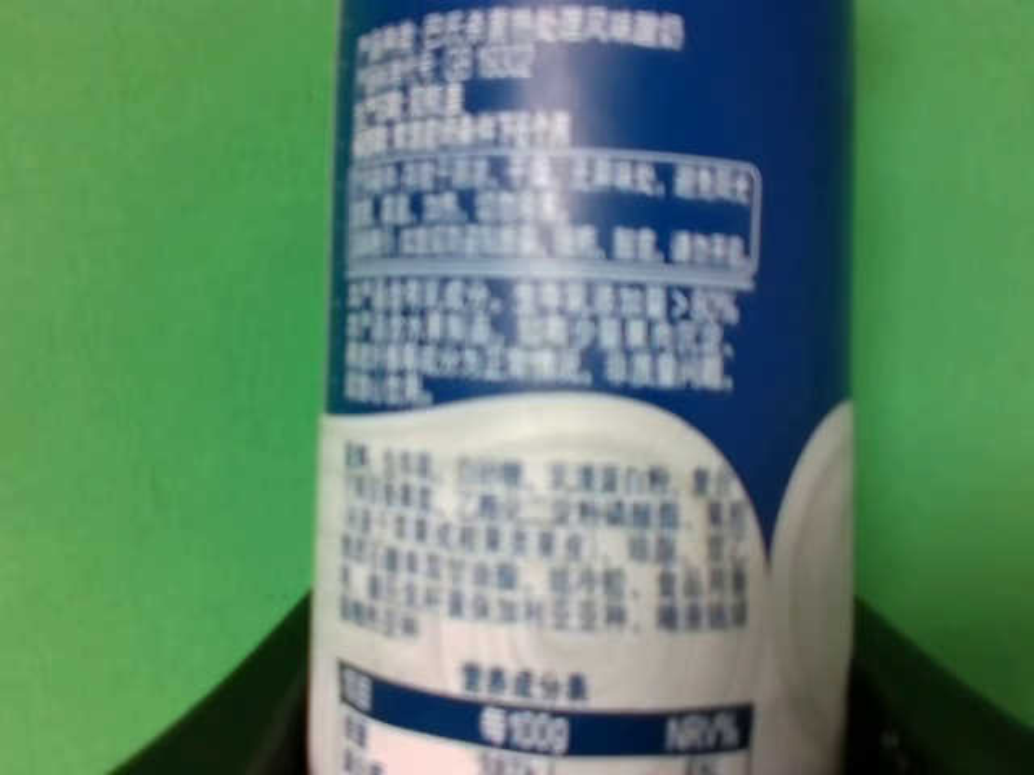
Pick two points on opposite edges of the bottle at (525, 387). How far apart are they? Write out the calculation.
Real span ≈ 4.4 cm
Edges: (328, 387), (847, 387)
Span in pixels = 847 − 328 = 519 px
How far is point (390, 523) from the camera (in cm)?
7.8
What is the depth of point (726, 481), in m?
0.075
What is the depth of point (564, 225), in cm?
7.3
